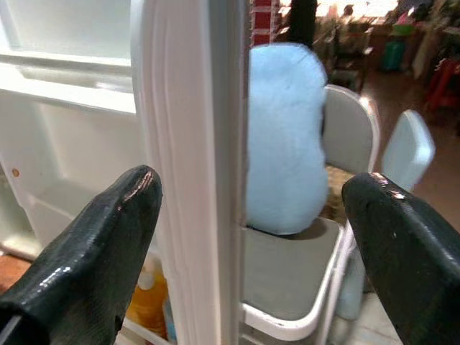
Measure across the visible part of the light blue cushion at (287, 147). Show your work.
Actual size ≈ 43.3 cm
Opposite edges: (287, 44), (287, 233)
Size in the image = 233 - 44 = 189 px
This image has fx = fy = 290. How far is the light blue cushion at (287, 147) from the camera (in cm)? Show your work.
Depth = focal length × actual size / size in the image = 290 × 43.3 / 189 = 66.4 cm
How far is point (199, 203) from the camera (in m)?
0.31
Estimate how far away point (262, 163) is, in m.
0.67
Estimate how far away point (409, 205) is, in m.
0.07
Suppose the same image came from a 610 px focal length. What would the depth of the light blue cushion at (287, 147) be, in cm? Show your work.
Depth = focal length × actual size / size in the image = 610 × 43.3 / 189 = 139.8 cm
